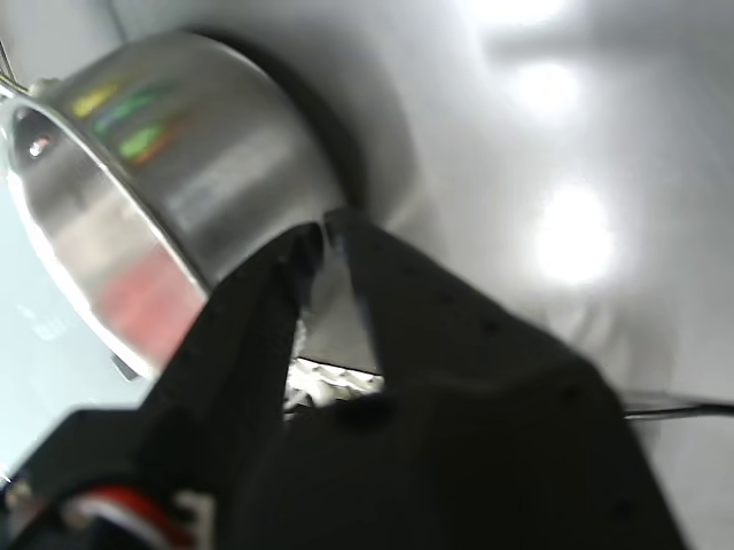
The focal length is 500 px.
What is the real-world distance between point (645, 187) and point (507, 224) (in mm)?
65

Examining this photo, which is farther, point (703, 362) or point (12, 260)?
point (12, 260)

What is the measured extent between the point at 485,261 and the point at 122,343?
0.243 m

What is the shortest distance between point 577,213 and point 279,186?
0.387 feet

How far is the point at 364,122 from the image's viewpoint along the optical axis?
8.08 inches

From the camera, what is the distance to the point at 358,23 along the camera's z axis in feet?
0.566

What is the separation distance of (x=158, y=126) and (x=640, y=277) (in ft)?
0.651

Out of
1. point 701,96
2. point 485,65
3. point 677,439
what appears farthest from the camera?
point 677,439

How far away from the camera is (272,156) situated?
18.8 cm

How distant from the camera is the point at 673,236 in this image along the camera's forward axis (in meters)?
0.157

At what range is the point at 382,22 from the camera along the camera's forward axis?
6.57 inches

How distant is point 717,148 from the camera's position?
0.124 metres

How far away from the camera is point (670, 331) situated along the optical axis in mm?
183

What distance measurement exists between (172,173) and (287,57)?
0.084m

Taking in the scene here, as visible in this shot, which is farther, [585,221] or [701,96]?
[585,221]

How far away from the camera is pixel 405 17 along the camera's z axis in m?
0.161

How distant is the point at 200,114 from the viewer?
0.173 metres

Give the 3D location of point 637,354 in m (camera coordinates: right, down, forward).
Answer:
(0.135, 0.037, 0.203)

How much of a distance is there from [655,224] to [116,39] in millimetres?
315

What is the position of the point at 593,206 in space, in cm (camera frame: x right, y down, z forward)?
(9.2, -2.8, 17.2)

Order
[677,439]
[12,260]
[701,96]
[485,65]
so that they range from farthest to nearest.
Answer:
[12,260]
[677,439]
[485,65]
[701,96]

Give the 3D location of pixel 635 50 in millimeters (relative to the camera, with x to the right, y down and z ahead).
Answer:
(90, -73, 122)

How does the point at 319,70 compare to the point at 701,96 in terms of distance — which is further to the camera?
the point at 319,70
